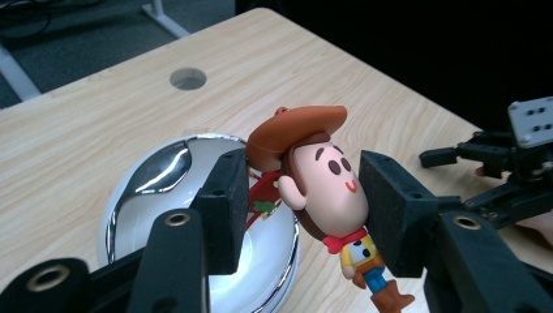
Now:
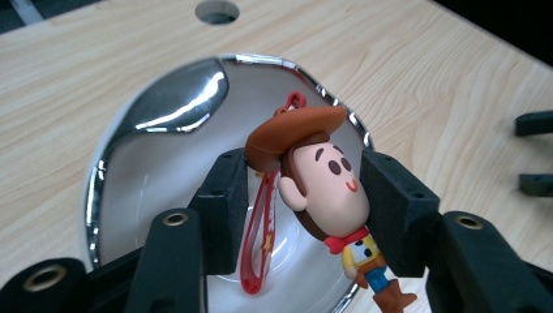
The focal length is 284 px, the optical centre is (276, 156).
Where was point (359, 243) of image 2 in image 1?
on the gripper
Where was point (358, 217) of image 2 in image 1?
moved
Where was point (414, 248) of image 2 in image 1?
on the gripper
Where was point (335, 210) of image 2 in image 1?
moved
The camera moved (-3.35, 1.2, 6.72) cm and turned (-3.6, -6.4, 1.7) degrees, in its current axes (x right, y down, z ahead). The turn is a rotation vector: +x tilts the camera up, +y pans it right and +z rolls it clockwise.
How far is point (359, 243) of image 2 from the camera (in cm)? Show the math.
In image 1: it moves with the camera, so can't triangulate
Depth by eye ≈ 9.3 cm
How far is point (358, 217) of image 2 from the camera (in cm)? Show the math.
In image 1: it moved, so can't triangulate
Depth by eye ≈ 9.1 cm
